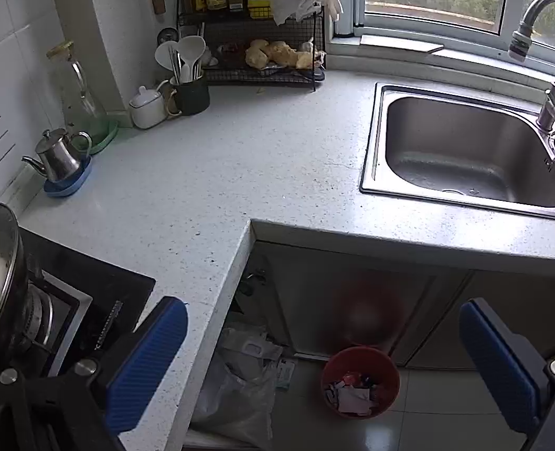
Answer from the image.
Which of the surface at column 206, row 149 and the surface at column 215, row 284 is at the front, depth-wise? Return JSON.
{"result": "surface at column 215, row 284"}
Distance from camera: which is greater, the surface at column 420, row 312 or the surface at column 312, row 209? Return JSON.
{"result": "surface at column 420, row 312"}
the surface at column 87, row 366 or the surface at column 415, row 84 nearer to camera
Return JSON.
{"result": "surface at column 87, row 366"}
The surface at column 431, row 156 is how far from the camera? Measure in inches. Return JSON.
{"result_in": 30.2}
